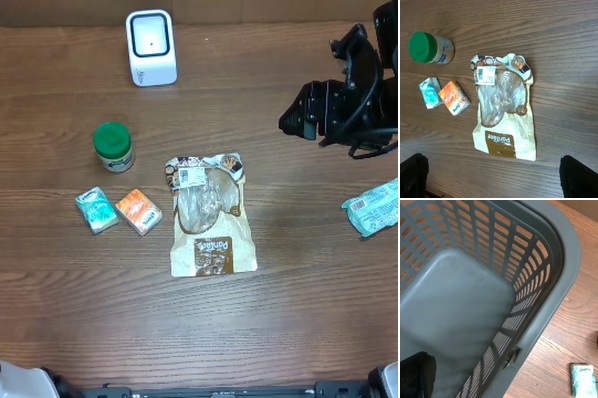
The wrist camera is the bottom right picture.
Q: Please tell me how far I should go up or down in the gripper frame to center on the grey basket @ (560, 265). Measure in inches.
A: 0.8 up
Q: Does the end effector need a leftward or rightward shift to align with the grey basket @ (560, 265)?
A: right
Q: How much more must the gripper move forward for its fingers to be level with the grey basket @ (560, 265), in inches? Just the number.
A: 4.6
